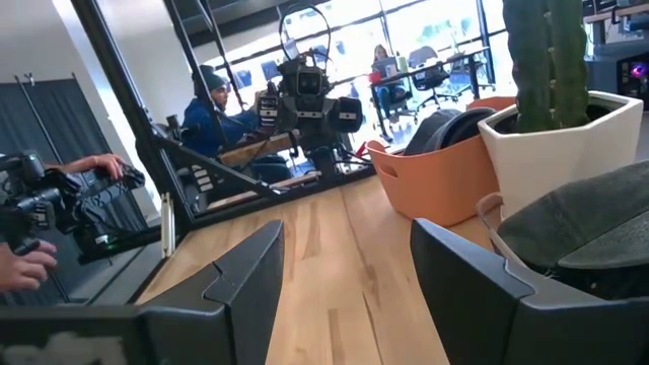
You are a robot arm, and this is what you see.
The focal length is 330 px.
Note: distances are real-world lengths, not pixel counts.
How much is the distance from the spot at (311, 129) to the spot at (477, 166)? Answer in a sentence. The segment joining the spot at (311, 129) and the spot at (477, 166) has a length of 283 mm.
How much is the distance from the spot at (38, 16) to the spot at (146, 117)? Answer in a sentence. The segment joining the spot at (38, 16) and the spot at (146, 117) has a length of 3138 mm.
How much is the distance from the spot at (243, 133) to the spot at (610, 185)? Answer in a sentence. The segment joining the spot at (243, 133) and the spot at (610, 185) has a length of 2004 mm.
